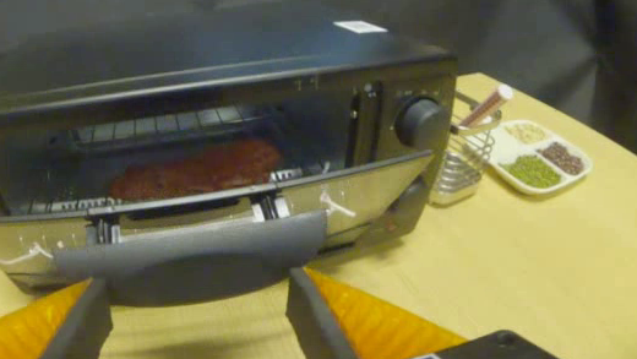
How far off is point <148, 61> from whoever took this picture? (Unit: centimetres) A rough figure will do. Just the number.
21

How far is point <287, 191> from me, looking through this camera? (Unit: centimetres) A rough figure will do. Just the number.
16

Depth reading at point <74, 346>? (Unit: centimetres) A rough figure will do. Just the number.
10

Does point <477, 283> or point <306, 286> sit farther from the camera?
point <477, 283>

